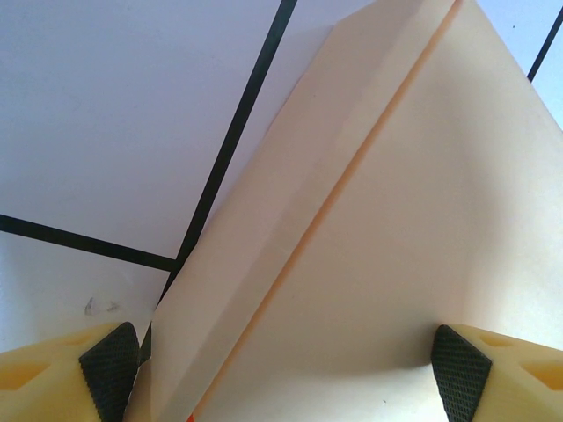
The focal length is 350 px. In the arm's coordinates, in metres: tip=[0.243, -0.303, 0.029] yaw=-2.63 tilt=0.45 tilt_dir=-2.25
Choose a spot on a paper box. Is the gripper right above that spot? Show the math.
Paper box: at (396, 228)
Going straight down, the gripper lands at: (285, 339)
Offset right in the image ≈ 0.018 m
Offset up in the image ≈ 0.036 m
Image right, in the arm's axes = (cos(yaw), sin(yaw)) = (cos(-2.63), sin(-2.63)) = (-0.872, -0.490)
Image up, in the arm's axes = (-sin(yaw), cos(yaw)) = (0.490, -0.872)
Move = offset right * image right + offset up * image up = 0.018 * (-0.872, -0.490) + 0.036 * (0.490, -0.872) = (0.002, -0.040) m
Goal = tip + move = (0.243, -0.303) + (0.002, -0.040) = (0.245, -0.343) m
Distance to move = sqrt(0.002^2 + (-0.040)^2) = 0.040 m
Lined up (within 0.02 m)? 0.040 >= 0.02, so no
